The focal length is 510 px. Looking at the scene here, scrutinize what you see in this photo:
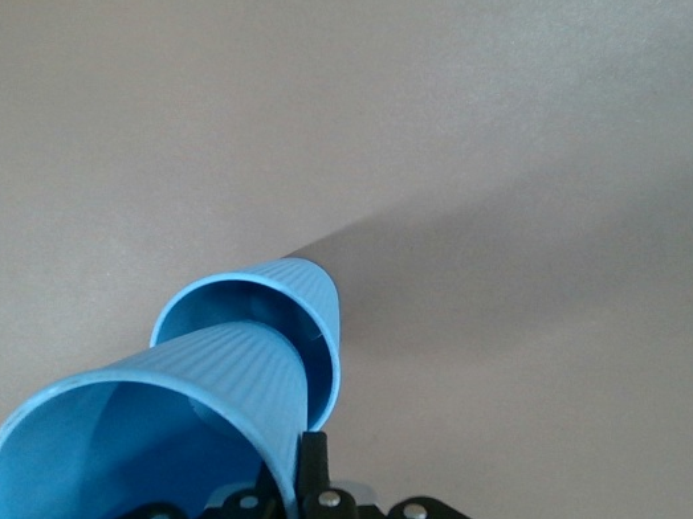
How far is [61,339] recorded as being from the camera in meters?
0.34

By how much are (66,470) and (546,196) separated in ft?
0.88

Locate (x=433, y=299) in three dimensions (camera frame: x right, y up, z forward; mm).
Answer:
(53, -25, 314)

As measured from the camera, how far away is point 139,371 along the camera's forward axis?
0.12m

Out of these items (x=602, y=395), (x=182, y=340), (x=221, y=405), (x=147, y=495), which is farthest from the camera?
(x=602, y=395)

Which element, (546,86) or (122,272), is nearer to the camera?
(546,86)

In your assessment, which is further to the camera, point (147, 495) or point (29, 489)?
point (147, 495)

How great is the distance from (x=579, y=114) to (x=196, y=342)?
0.783ft

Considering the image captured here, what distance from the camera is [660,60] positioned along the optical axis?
281 millimetres

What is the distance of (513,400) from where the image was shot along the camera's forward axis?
31.8 cm

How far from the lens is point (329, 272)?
1.040 ft

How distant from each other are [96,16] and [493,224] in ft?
0.88

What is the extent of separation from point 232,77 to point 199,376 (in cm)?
22.3

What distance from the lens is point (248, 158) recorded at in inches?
12.21

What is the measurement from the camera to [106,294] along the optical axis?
13.07 inches

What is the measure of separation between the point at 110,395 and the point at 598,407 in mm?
278

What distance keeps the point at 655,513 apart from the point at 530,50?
0.956 ft

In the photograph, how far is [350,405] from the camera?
1.081 ft

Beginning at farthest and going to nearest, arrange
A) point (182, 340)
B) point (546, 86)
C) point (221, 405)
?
1. point (546, 86)
2. point (182, 340)
3. point (221, 405)

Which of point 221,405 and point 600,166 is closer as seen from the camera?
point 221,405

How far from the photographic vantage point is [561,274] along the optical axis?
0.30 meters

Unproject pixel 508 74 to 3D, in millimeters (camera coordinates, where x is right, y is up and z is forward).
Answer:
(90, 103, 290)

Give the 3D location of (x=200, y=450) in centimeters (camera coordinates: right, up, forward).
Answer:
(-5.9, -7.8, 20.4)
